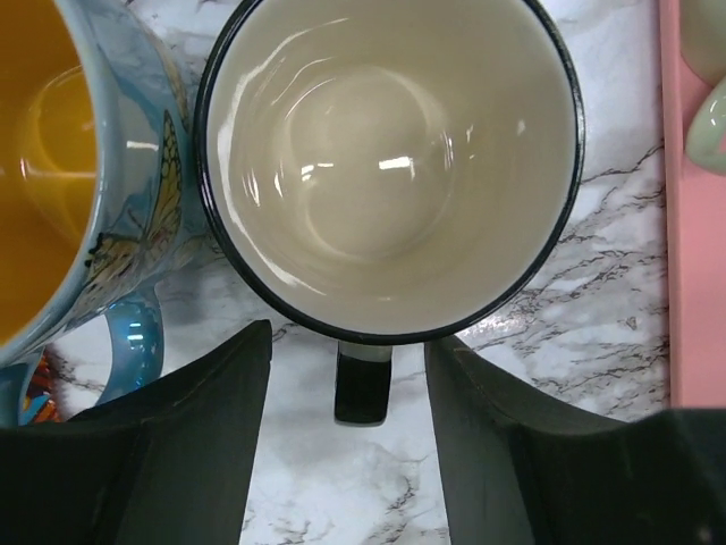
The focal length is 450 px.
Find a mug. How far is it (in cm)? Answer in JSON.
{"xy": [389, 148], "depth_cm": 17.8}
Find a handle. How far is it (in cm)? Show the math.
Pixel: (364, 366)
Edge pixels: (336, 382), (390, 386)
Apparent span = √((390 - 336)² + (386 - 382)²) = 54 px
Real span ≈ 1.5 cm
Depth = focal length · real span / apparent span = 450 · 1.5 / 54 = 12.5 cm
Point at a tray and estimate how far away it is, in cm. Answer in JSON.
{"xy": [697, 192], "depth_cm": 19.5}
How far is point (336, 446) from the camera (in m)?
0.206
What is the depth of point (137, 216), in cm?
8.0
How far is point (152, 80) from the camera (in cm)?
8.4
